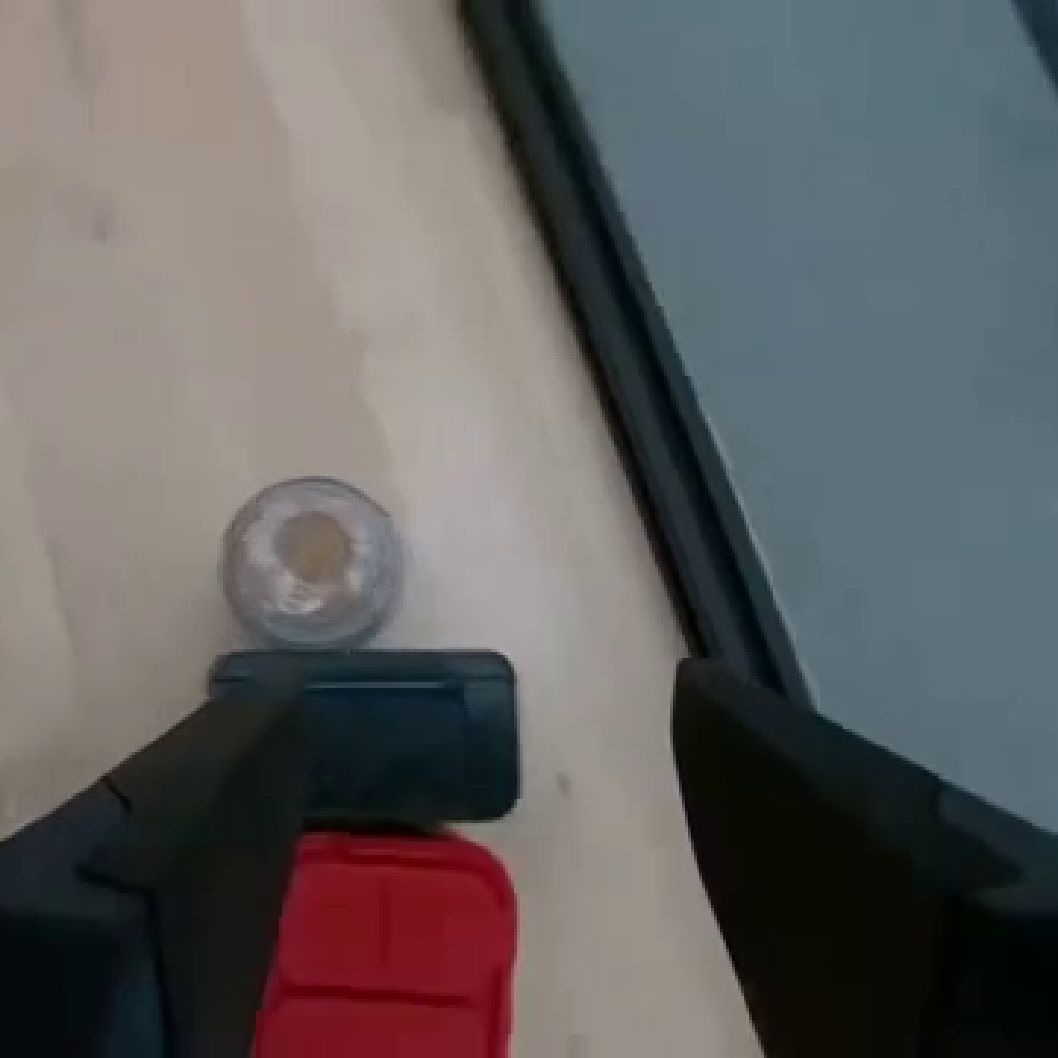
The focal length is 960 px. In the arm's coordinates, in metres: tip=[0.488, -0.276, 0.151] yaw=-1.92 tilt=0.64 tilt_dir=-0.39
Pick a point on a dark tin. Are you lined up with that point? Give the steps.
Dark tin: at (374, 733)
Where the gripper would land if lowered straight down: (445, 738)
Gap right in the image: about -0.013 m
Gap up in the image: about 0.002 m
Image right, in the arm's axes = (cos(yaw), sin(yaw)) = (cos(-1.92), sin(-1.92)) = (-0.342, -0.940)
Image up, in the arm's axes = (-sin(yaw), cos(yaw)) = (0.940, -0.342)
Move = gap right * image right + gap up * image up = -0.013 * (-0.342, -0.940) + 0.002 * (0.940, -0.342) = (0.006, 0.012) m
Target = tip + move = (0.488, -0.276) + (0.006, 0.012) = (0.494, -0.264) m
Distance to move = sqrt(0.006^2 + 0.012^2) = 0.013 m
Lined up (within 0.02 m)? 0.013 < 0.02, so yes
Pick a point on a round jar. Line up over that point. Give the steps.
Round jar: at (312, 559)
Where the gripper would land if lowered straight down: (445, 738)
Gap right in the image: about -0.026 m
Gap up in the image: about 0.039 m
Image right, in the arm's axes = (cos(yaw), sin(yaw)) = (cos(-1.92), sin(-1.92)) = (-0.342, -0.940)
Image up, in the arm's axes = (-sin(yaw), cos(yaw)) = (0.940, -0.342)
Move = gap right * image right + gap up * image up = -0.026 * (-0.342, -0.940) + 0.039 * (0.940, -0.342) = (0.046, 0.011) m
Target = tip + move = (0.488, -0.276) + (0.046, 0.011) = (0.534, -0.265) m
Distance to move = sqrt(0.046^2 + 0.011^2) = 0.047 m
Lined up already (within 0.02 m)? 0.047 >= 0.02, so no
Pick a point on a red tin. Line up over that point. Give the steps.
Red tin: at (383, 912)
Where the gripper would land if lowered straight down: (445, 738)
Gap right in the image: about -0.011 m
Gap up in the image: about -0.029 m
Image right, in the arm's axes = (cos(yaw), sin(yaw)) = (cos(-1.92), sin(-1.92)) = (-0.342, -0.940)
Image up, in the arm's axes = (-sin(yaw), cos(yaw)) = (0.940, -0.342)
Move = gap right * image right + gap up * image up = -0.011 * (-0.342, -0.940) + (-0.029) * (0.940, -0.342) = (-0.023, 0.020) m
Target = tip + move = (0.488, -0.276) + (-0.023, 0.020) = (0.465, -0.256) m
Distance to move = sqrt((-0.023)^2 + 0.020^2) = 0.030 m
Lined up already (within 0.02 m)? 0.030 >= 0.02, so no
